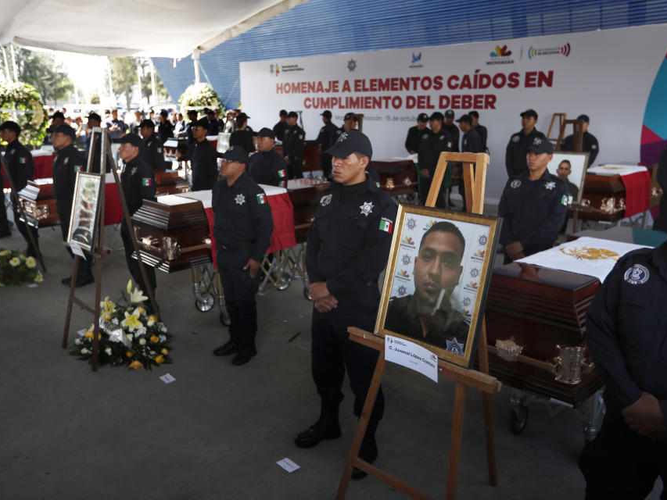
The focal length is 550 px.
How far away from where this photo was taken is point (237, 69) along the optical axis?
804 inches

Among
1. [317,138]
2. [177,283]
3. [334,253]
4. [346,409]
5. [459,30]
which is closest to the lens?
[334,253]

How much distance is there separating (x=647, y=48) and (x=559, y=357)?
22.3 feet

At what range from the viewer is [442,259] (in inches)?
77.7

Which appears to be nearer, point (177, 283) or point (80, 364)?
point (80, 364)

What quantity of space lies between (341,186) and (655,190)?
18.9ft

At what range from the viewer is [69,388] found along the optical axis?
3.36 metres

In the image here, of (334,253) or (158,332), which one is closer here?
(334,253)

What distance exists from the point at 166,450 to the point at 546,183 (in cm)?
274

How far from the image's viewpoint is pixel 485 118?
30.1ft

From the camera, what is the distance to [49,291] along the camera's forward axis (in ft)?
17.0

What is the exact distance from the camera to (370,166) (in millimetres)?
7421

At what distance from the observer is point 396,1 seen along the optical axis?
1319 cm

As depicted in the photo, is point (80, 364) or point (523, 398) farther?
point (80, 364)

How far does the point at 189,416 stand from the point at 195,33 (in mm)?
6832

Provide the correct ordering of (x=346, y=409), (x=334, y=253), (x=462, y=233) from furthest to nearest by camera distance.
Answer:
(x=346, y=409) → (x=334, y=253) → (x=462, y=233)

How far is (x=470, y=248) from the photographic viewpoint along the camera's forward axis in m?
1.91

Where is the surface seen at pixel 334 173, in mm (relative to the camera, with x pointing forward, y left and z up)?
(2522, -3, 349)

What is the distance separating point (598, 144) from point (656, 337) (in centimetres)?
726

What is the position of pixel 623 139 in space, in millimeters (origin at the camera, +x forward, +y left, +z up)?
(7881, -4119, 1572)

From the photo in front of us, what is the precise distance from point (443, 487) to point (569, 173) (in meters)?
4.04

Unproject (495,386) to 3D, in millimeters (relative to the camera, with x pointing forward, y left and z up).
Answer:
(1819, -532, -449)

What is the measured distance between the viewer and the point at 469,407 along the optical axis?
316cm
